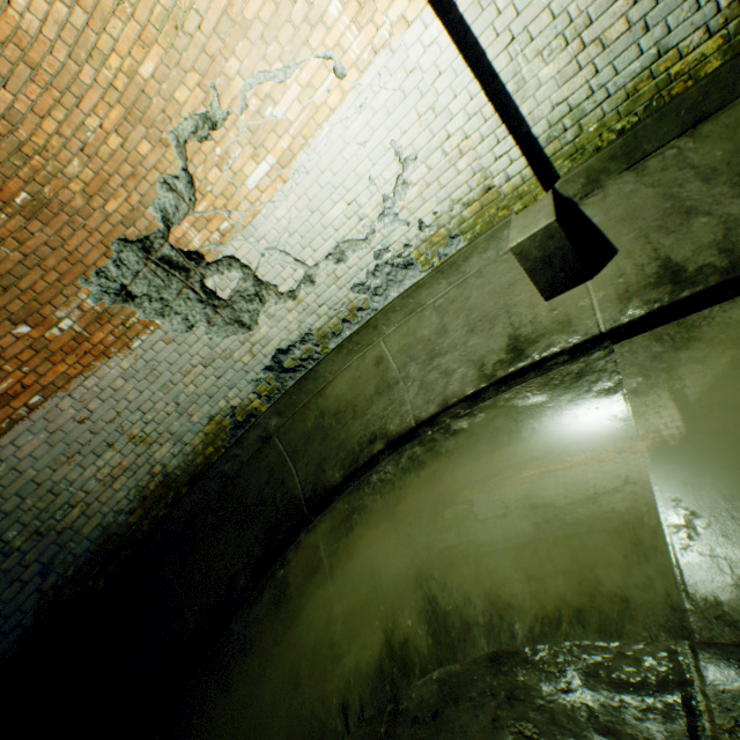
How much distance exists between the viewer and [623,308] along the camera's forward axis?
7.41 ft

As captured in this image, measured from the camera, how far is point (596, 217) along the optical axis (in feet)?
9.34

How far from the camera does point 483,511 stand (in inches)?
80.4

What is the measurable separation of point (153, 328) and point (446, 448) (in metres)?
3.36

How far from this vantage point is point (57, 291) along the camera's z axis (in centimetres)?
366

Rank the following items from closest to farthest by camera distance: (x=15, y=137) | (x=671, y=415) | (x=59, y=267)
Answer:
(x=671, y=415)
(x=15, y=137)
(x=59, y=267)

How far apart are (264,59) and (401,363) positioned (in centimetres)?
286

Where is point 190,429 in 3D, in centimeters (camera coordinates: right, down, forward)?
(-207, 69, 426)

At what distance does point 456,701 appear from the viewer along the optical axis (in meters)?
1.34

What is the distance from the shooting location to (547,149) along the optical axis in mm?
2982

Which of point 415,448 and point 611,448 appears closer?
point 611,448

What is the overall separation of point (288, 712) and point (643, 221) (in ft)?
12.3

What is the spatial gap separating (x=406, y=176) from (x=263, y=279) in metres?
1.82

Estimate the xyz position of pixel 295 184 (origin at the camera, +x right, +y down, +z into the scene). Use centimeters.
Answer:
(-73, -181, 360)

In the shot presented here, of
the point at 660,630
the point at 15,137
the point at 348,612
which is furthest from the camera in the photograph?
the point at 15,137

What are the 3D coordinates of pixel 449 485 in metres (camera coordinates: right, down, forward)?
(0.51, 0.74, 2.39)

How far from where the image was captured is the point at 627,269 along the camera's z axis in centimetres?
246

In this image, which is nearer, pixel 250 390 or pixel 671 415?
pixel 671 415

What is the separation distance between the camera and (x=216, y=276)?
4004 mm

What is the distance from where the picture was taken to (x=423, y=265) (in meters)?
3.81

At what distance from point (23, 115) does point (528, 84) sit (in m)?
4.03

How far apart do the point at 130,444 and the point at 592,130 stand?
517 centimetres

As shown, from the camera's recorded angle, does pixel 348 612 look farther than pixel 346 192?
No
